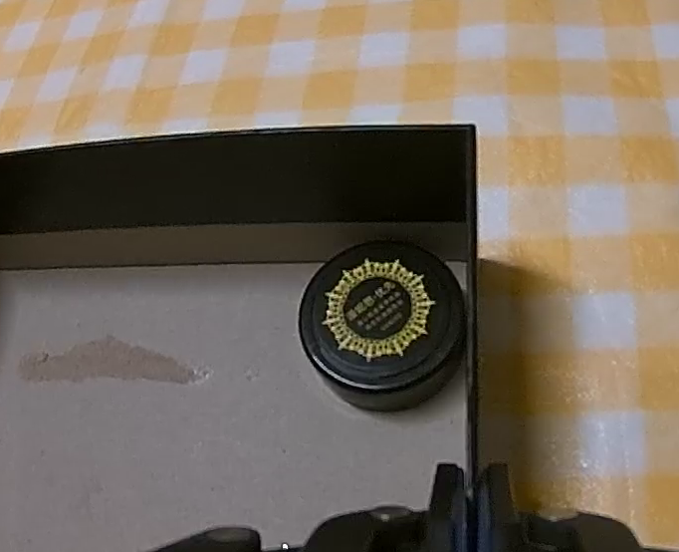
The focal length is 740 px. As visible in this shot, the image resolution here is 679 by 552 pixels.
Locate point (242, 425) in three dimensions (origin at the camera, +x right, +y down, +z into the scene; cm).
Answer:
(-2.6, 3.9, 19.2)

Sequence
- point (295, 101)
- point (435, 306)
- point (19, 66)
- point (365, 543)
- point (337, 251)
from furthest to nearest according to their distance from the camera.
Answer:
point (19, 66)
point (295, 101)
point (337, 251)
point (435, 306)
point (365, 543)

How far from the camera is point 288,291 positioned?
0.202m

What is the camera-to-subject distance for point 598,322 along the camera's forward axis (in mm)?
208

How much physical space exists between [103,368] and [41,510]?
4.5cm

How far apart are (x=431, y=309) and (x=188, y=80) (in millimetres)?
167

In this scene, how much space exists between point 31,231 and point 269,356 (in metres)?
0.082

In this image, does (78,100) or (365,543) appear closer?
(365,543)

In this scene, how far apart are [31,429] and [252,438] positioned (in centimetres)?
7.0

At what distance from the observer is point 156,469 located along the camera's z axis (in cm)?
19.3

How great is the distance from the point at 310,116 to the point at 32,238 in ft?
0.358

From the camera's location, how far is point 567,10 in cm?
26.6

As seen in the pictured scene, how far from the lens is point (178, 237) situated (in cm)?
20.3

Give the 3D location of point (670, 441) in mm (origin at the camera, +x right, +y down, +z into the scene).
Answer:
(90, 46, 188)

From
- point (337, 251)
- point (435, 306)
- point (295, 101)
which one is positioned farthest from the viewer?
point (295, 101)

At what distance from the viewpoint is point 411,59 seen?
0.270m

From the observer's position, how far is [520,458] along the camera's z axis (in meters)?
0.195

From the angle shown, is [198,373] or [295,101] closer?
[198,373]

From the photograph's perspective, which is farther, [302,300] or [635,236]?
[635,236]

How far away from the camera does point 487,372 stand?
8.20 inches

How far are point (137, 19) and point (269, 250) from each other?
176 mm

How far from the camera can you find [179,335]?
205 mm

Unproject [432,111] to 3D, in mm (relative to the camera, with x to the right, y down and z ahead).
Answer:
(31, -58, 256)
